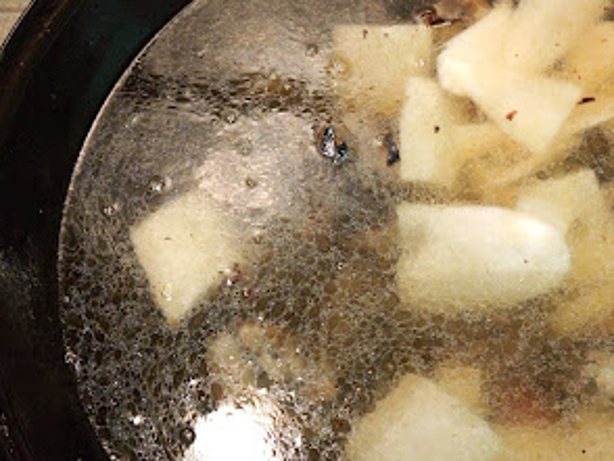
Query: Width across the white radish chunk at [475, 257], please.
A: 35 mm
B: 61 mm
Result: A
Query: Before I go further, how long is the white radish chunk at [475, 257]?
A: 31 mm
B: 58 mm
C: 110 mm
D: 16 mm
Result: B
